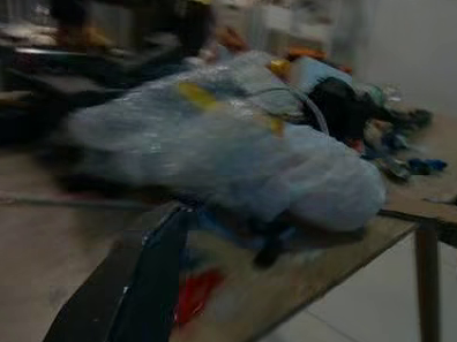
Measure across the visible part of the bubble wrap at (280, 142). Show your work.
Physical span ≈ 25.2 cm
Edges: (116, 99), (374, 167)
Span in the image = √((374 − 116)² + (167 − 99)²) = 267 px
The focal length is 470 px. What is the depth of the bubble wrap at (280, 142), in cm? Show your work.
Distance = focal length × physical span / span in the image = 470 × 25.2 / 267 = 44.4 cm
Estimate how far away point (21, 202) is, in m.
0.455
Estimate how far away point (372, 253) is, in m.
0.438
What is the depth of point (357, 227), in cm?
45.6
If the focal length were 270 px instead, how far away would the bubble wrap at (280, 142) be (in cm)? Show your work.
Distance = focal length × physical span / span in the image = 270 × 25.2 / 267 = 25.5 cm
